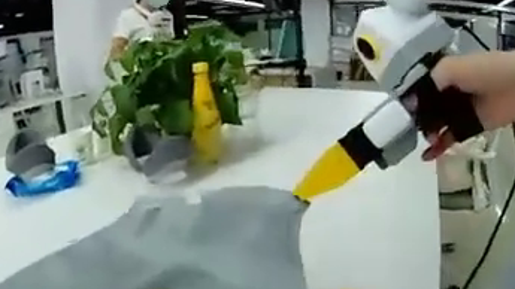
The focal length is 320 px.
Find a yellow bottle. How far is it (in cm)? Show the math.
Position in the image: (197, 110)
Edges: (206, 161), (208, 64)
Span in pixels = √((208 - 206)² + (161 - 64)²) = 97 px
True span ≈ 19.8 cm
Distance = focal length · true span / span in pixels = 320 · 19.8 / 97 = 65.3 cm
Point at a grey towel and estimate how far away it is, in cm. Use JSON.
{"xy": [194, 267], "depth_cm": 33.7}
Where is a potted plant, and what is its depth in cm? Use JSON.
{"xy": [157, 88], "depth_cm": 60.8}
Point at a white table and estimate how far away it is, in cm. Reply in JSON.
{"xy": [388, 222], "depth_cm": 40.1}
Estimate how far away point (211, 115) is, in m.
0.62
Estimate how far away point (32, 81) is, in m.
2.85
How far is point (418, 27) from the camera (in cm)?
20.6
